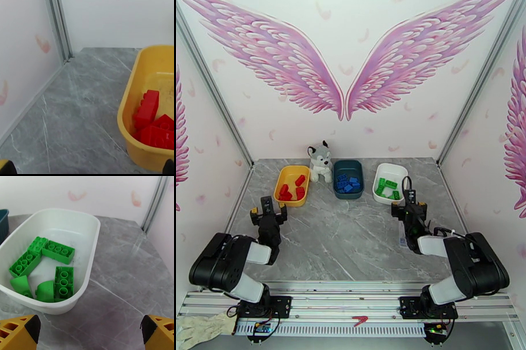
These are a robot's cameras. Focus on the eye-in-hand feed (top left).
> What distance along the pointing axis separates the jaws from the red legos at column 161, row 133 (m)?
About 0.079m.
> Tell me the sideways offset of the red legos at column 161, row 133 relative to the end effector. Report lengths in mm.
About 80mm to the right.
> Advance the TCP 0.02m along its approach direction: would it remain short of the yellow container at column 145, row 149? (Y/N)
Y
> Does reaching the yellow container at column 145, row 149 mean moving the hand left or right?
I'd say right.
